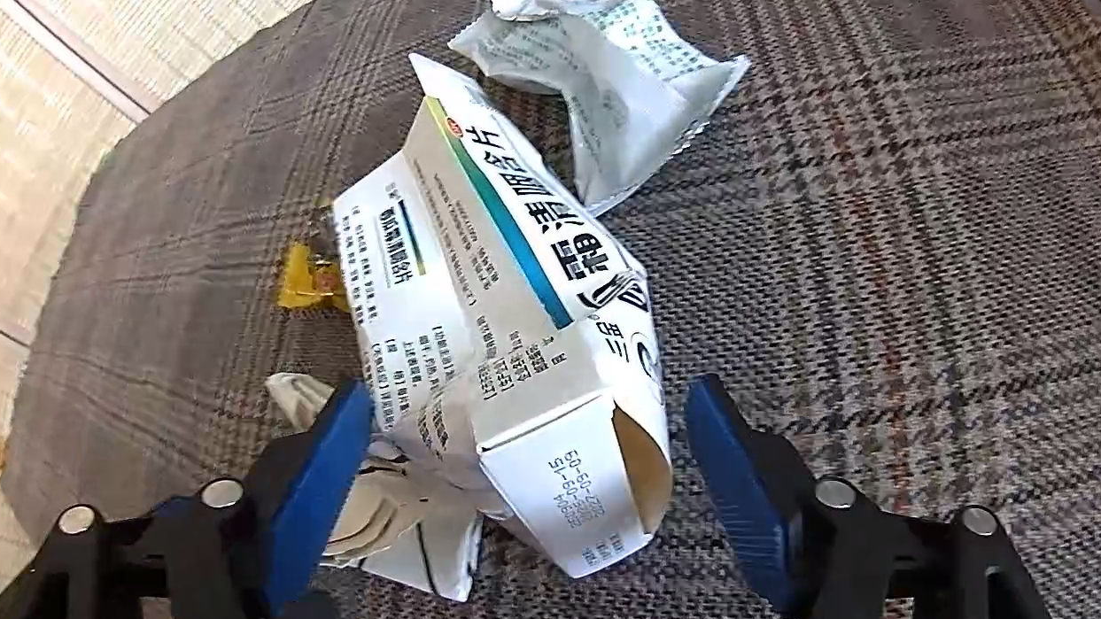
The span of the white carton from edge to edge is 70 mm.
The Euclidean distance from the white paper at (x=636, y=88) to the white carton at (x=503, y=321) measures 78 mm.
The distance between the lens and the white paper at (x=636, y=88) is 150 mm.
